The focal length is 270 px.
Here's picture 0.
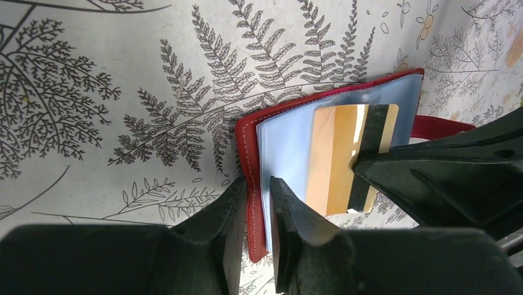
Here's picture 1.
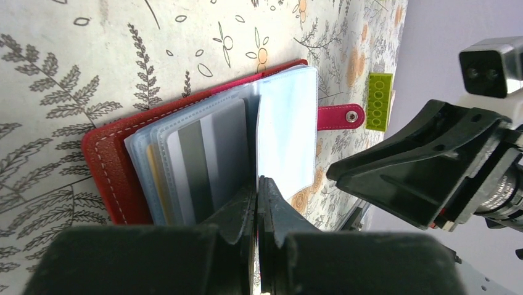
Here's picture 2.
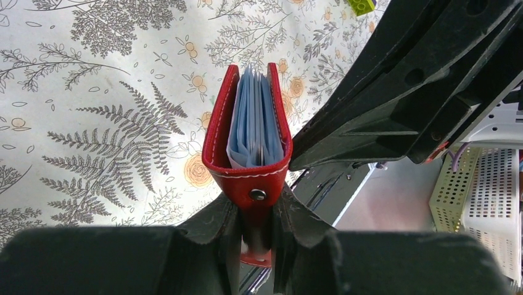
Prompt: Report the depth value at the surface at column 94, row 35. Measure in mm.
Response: 227 mm

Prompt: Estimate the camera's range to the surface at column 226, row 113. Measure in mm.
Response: 111 mm

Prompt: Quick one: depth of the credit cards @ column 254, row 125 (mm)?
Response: 105 mm

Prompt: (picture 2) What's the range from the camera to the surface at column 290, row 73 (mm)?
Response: 381 mm

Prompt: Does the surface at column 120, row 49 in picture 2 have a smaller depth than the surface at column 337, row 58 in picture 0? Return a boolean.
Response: false

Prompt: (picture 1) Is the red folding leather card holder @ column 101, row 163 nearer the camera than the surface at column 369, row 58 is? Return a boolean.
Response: true

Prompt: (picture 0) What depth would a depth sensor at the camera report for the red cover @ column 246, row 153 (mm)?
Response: 137 mm

